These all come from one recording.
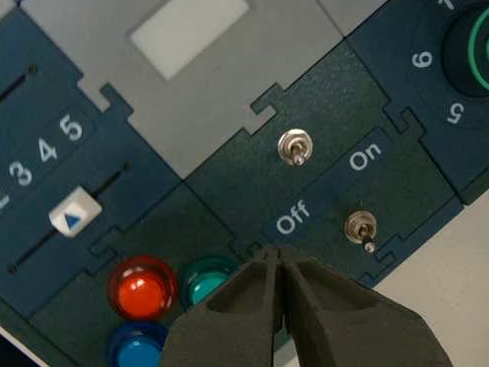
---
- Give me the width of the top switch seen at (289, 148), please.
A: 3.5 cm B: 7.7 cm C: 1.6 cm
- C
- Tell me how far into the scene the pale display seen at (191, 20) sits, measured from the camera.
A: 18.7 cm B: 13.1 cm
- A
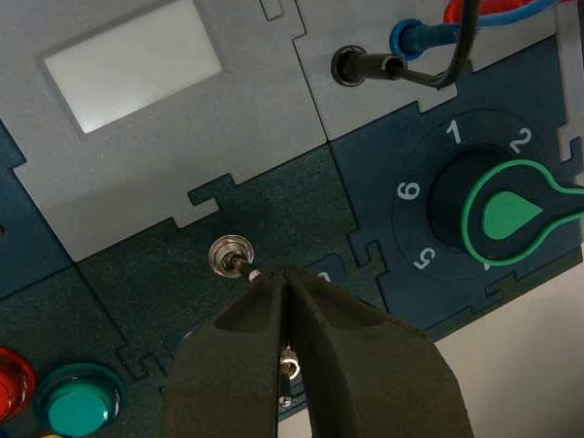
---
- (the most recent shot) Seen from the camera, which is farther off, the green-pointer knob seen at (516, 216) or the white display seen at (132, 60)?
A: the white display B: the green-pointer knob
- B
